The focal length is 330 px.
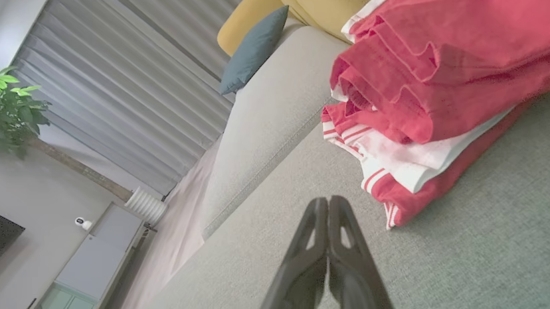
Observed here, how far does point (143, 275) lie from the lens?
2.606 meters

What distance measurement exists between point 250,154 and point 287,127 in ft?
0.373

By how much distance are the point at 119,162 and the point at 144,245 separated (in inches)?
55.33

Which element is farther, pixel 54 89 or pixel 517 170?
pixel 54 89

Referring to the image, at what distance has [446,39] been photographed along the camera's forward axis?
0.174 meters

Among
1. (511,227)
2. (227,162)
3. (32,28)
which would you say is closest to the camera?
(511,227)

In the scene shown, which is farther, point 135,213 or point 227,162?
point 135,213

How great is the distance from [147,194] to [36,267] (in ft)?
4.106

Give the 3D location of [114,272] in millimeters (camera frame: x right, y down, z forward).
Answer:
(-1257, 941, 2703)

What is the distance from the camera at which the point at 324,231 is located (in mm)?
84

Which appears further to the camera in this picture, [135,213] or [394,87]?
[135,213]

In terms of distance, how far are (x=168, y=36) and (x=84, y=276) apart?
2.537m

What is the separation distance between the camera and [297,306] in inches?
2.59

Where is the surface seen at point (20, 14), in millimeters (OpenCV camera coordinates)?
(-2510, -1386, 3657)

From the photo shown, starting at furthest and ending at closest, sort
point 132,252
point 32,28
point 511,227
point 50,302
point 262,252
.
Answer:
point 32,28 → point 132,252 → point 50,302 → point 262,252 → point 511,227

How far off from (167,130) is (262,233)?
4070 millimetres

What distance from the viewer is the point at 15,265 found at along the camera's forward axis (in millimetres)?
2544

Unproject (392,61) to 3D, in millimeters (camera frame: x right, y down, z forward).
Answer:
(70, -56, 192)

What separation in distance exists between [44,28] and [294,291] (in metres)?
4.579

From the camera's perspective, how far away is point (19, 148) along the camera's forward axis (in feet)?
10.771

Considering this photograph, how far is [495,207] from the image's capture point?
15.5 centimetres

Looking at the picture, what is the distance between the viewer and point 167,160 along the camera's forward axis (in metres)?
4.353

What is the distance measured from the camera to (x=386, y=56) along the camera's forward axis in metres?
0.194
